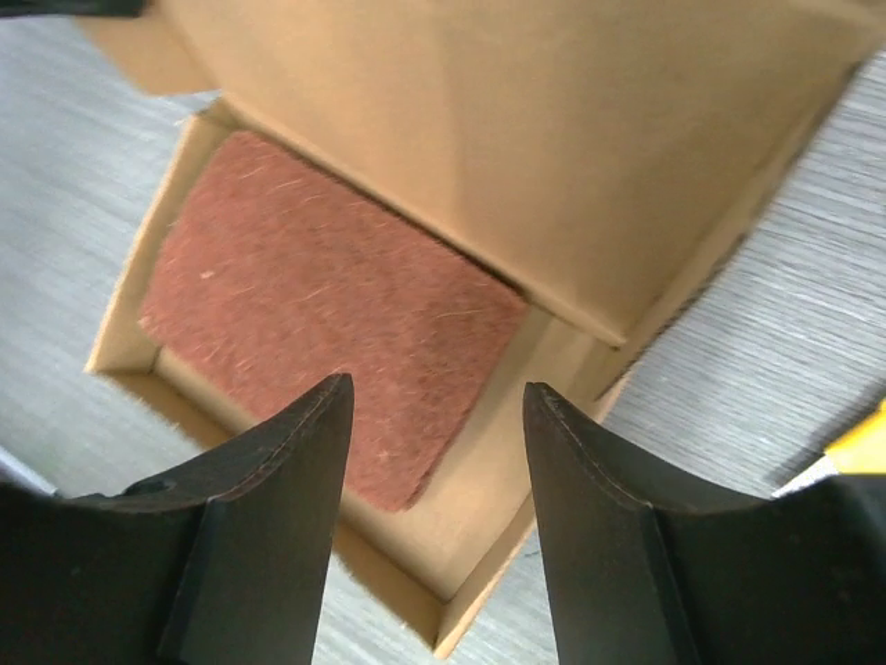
Question: Would turning the camera left swing it toward or away from the yellow utility knife at (856, 453)? Answer in JSON.
Answer: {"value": "away from"}

Question: Does the left half of the photo contain more or less of the yellow utility knife at (856, 453) than the right half? Answer in JSON.
Answer: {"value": "less"}

